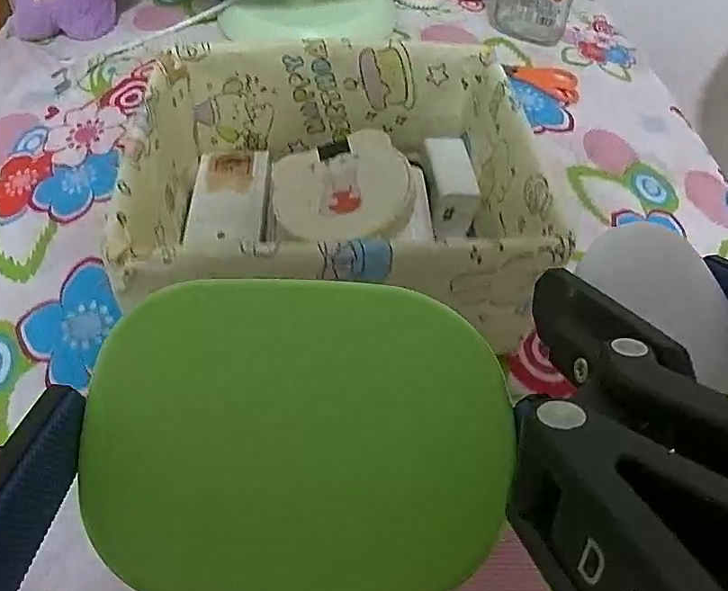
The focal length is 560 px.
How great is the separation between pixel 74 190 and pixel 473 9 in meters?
0.435

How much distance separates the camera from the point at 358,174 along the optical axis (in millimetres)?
282

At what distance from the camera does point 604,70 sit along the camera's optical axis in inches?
18.86

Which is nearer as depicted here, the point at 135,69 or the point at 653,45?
the point at 135,69

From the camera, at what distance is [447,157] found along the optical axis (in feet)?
1.046

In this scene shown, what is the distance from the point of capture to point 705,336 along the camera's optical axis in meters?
0.121

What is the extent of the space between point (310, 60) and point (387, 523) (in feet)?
0.868

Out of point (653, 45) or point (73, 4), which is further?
point (653, 45)

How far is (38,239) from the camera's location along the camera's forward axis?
0.317 meters

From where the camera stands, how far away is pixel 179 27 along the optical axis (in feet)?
1.531

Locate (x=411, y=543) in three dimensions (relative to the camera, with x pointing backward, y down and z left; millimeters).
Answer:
(-100, 48, -10)

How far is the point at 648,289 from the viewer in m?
0.124

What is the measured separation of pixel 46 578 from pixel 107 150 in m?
0.297

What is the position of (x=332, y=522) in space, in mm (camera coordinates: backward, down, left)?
(-100, 44, 5)

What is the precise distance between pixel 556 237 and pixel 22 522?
0.208 meters

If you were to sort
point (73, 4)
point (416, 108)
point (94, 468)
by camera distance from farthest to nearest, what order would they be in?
1. point (73, 4)
2. point (416, 108)
3. point (94, 468)

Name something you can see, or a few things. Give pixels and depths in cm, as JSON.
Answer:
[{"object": "green case", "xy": [299, 443], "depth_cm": 10.5}]

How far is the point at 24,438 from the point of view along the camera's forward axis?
0.275ft
